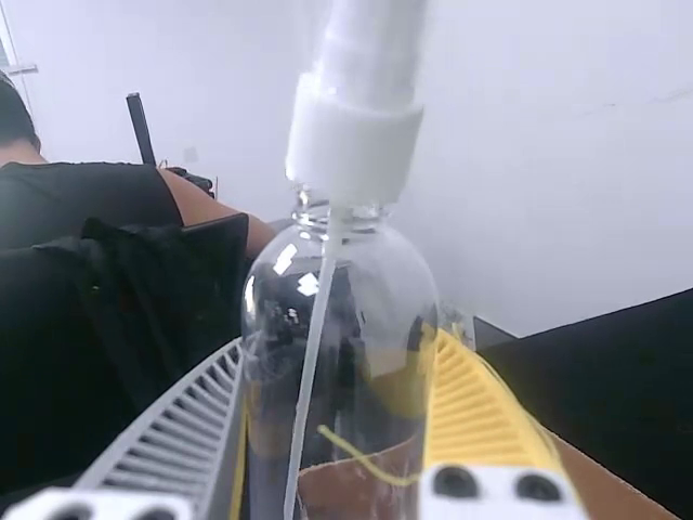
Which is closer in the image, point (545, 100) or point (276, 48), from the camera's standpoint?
point (545, 100)

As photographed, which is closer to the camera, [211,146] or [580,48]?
[580,48]

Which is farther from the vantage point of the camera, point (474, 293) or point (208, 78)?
point (208, 78)

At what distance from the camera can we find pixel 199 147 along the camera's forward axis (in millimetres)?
1841

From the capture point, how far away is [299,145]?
0.287 ft

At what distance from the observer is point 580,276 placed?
92.4cm

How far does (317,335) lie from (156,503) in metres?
0.039

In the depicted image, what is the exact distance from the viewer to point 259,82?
1.706 m

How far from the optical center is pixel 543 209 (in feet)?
3.170

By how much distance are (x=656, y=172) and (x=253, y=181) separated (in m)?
1.350

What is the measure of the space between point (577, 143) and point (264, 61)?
45.47 inches

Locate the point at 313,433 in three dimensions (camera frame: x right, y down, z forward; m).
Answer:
(-0.004, 0.037, 0.103)

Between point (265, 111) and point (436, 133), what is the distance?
73.0cm

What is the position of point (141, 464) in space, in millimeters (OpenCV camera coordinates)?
(-32, 35, 84)

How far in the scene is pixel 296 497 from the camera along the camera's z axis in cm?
10.9

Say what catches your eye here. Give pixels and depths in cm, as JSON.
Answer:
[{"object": "bottle", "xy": [336, 324], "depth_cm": 9.6}]

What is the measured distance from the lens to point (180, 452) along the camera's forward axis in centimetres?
8.8

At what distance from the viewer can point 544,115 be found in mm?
895
